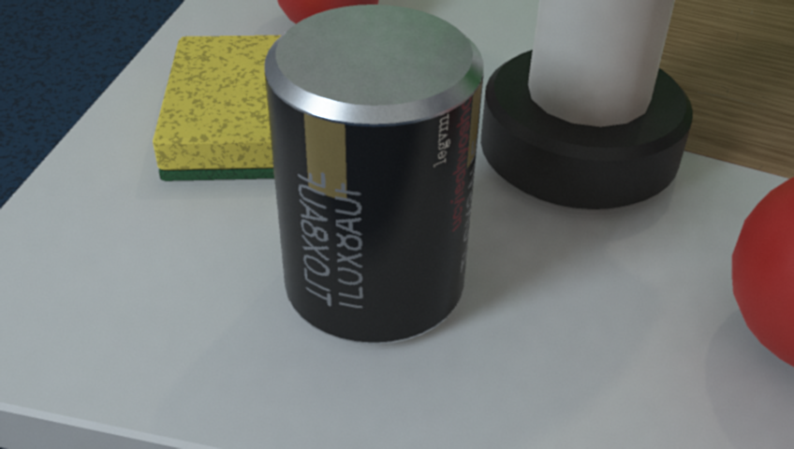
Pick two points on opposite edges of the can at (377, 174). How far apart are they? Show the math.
Physical span ≈ 7.1 cm
Edge pixels: (273, 165), (473, 183)
Span in the image = √((473 − 273)² + (183 − 165)²) = 201 px
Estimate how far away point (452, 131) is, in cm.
28.6
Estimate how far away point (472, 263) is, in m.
0.379
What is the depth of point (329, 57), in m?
0.293
